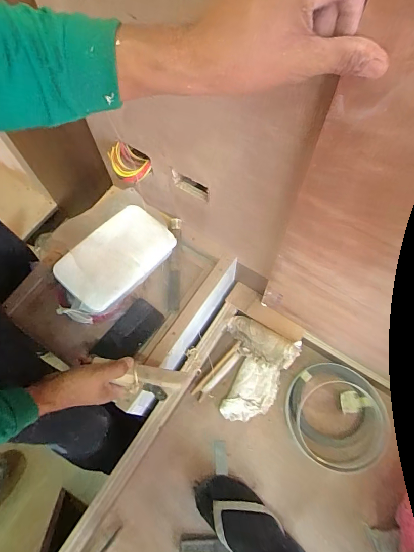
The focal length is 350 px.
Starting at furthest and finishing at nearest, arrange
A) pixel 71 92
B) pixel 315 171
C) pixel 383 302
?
pixel 383 302 → pixel 315 171 → pixel 71 92

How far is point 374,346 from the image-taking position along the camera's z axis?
26.82 inches

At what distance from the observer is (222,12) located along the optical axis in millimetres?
250

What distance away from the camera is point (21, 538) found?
38.79 inches

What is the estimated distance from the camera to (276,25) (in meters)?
0.245

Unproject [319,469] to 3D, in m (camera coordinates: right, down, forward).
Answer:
(0.239, 0.413, 0.740)

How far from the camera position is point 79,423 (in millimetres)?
644

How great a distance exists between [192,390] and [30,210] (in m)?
0.999

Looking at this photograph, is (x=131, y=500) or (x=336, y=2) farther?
(x=131, y=500)

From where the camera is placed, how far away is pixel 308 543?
27.45 inches

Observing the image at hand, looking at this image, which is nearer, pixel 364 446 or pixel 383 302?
pixel 383 302

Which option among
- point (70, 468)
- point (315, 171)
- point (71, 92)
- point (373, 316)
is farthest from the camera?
point (70, 468)

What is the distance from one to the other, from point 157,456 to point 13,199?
3.724 ft

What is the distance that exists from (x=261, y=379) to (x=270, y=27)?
0.701 meters

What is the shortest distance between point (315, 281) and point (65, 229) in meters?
0.518

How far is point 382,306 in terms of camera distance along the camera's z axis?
21.75 inches

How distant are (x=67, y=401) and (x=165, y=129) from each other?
440mm

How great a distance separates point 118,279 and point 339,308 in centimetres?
41.3

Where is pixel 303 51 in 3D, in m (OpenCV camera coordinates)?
(0.073, -0.168, 0.261)

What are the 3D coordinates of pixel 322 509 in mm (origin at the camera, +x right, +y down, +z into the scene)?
(238, 482, 718)

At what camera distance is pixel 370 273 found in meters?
0.504

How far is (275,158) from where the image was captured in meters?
0.445
